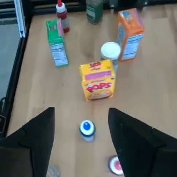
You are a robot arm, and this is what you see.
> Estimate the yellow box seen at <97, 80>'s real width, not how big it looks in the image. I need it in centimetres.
7 cm
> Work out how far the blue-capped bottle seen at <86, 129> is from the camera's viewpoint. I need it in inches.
12 in
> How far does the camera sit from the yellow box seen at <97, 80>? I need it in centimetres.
34 cm
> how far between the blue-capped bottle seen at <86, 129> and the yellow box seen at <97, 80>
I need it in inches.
4 in
